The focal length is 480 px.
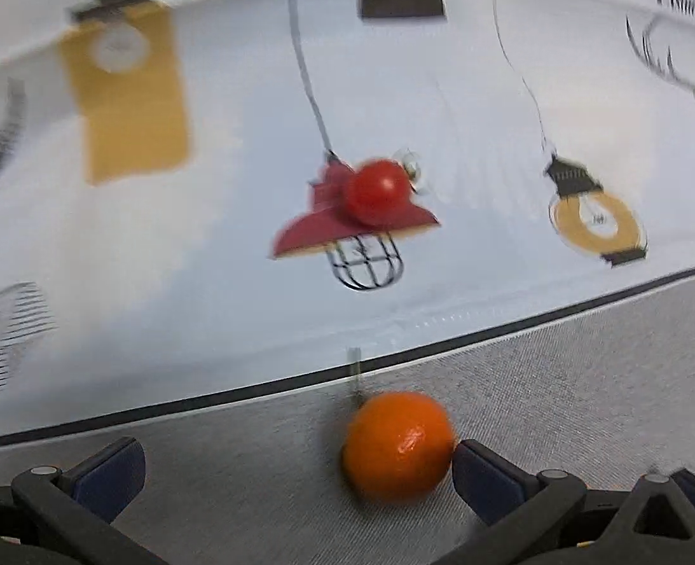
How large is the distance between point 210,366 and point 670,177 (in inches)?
12.35

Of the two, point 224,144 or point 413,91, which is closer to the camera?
point 224,144

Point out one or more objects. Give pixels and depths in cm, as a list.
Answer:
- red tomato [378,191]: 21.2 cm
- orange fruit [397,448]: 14.4 cm

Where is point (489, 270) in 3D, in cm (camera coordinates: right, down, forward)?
(6.8, -0.6, 21.9)

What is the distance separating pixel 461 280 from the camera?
21.5 centimetres

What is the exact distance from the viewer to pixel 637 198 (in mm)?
253

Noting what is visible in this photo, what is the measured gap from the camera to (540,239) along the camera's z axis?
230mm

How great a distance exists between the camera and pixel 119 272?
203 mm

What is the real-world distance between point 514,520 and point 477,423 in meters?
0.11

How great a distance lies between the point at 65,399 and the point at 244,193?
5.08 inches

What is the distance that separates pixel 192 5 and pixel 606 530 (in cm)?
27.1

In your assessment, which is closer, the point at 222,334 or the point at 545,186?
the point at 222,334

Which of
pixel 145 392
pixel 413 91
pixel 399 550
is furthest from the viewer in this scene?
pixel 413 91

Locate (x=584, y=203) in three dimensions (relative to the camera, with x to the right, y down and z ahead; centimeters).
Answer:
(13.6, -4.7, 24.5)

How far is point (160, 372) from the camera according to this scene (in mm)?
181

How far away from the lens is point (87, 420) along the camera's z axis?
0.548 ft

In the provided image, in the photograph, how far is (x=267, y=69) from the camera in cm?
25.0

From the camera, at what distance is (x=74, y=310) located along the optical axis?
0.628 ft
